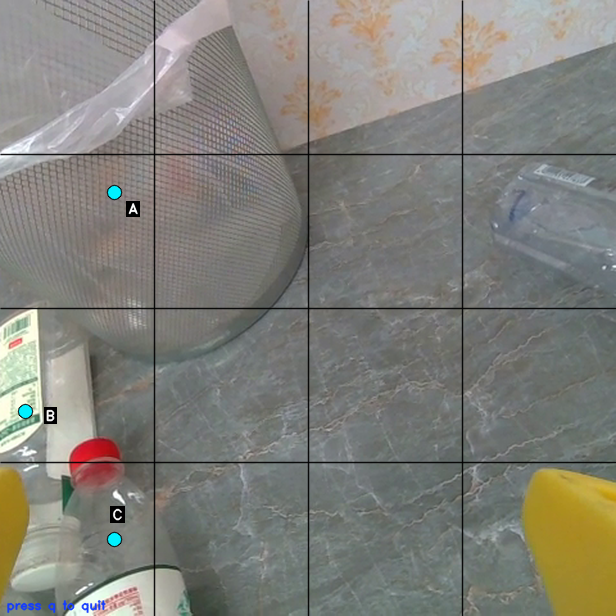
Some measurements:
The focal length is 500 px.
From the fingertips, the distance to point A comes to 0.221 m.
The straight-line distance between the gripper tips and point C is 0.217 m.
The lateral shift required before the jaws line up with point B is 0.167 m left.
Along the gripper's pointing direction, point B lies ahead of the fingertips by 0.201 m.
